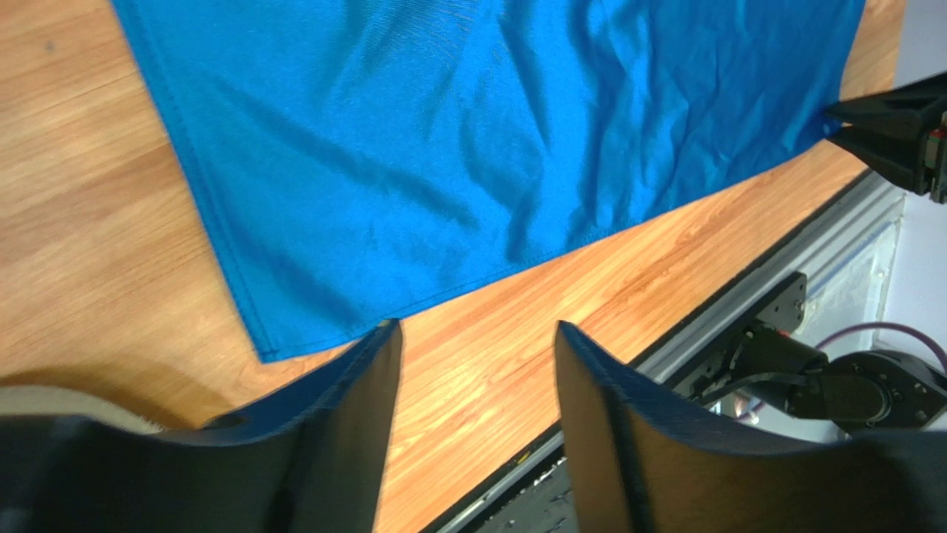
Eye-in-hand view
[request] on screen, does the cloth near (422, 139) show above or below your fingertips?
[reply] above
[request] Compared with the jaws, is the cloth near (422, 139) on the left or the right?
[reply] left
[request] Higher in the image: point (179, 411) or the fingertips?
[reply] the fingertips
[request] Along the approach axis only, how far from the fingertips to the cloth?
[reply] around 11.1 cm
